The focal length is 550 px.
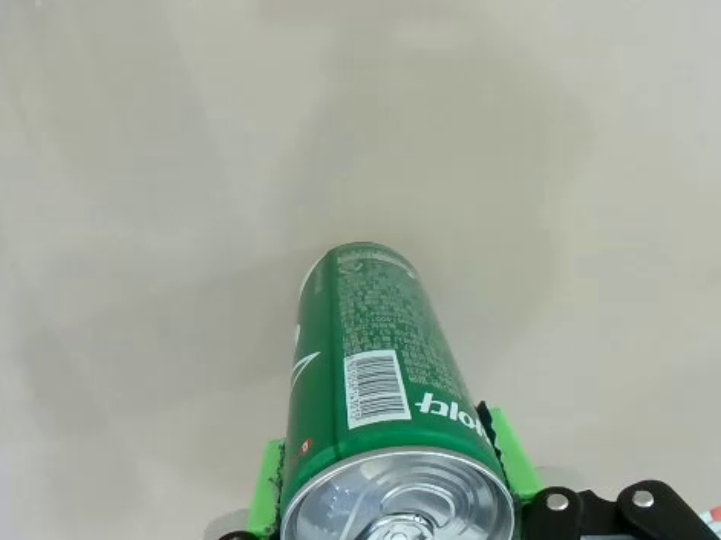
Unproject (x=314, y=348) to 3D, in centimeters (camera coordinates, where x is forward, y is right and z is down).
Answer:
(15.4, -1.3, 2.2)

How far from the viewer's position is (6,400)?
242mm

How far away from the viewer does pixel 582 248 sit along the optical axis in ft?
0.759

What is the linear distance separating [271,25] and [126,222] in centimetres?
9.8

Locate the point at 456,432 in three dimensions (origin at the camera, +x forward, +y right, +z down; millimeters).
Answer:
(107, 20, 33)

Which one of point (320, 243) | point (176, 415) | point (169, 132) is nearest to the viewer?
point (169, 132)

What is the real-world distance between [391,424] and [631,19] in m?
0.195

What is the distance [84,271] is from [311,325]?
11.9 centimetres

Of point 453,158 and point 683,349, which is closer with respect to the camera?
point 453,158

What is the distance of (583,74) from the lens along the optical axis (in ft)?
0.672

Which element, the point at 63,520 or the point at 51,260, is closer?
the point at 51,260

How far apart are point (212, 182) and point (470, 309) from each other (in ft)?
0.400

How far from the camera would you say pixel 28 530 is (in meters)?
0.275

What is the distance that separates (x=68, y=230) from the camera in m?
0.215

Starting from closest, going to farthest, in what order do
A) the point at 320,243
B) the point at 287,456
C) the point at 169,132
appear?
the point at 287,456, the point at 169,132, the point at 320,243

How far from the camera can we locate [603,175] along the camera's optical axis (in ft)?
0.722

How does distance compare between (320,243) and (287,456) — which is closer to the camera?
(287,456)

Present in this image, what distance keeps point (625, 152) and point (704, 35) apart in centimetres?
7.0

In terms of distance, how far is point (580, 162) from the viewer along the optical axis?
21.8cm

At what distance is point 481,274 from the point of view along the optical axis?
23.3 centimetres

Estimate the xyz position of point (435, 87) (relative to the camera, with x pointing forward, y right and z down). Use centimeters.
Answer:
(20.5, 2.9, -7.1)

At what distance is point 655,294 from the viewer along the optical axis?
241 mm

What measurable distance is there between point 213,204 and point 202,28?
7.0cm
